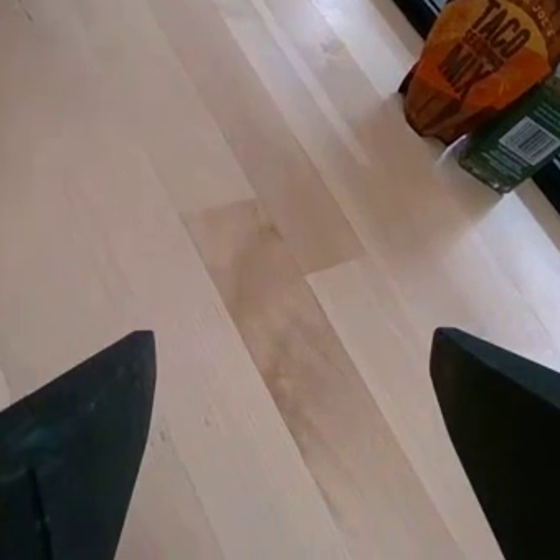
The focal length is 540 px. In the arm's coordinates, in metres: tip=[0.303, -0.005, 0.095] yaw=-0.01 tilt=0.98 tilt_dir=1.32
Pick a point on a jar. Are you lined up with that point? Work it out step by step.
Jar: at (557, 113)
Spot straight below the gripper: (169, 466)
Offset right in the picture ≈ 0.205 m
Offset up in the picture ≈ 0.206 m
Picture right, in the arm's axes = (cos(yaw), sin(yaw)) = (cos(-0.01), sin(-0.01)) = (1.000, -0.010)
Picture up, in the arm's axes = (-sin(yaw), cos(yaw)) = (0.010, 1.000)
Move = offset right × picture right + offset up × picture up = 0.205 × (1.000, -0.010) + 0.206 × (0.010, 1.000) = (0.207, 0.204) m
Goal = tip + move = (0.303, -0.005) + (0.207, 0.204) = (0.510, 0.199) m
Length of the move = √(0.207² + 0.204²) = 0.291 m
Lined up (within 0.02 m)? 0.291 ≥ 0.02, so no
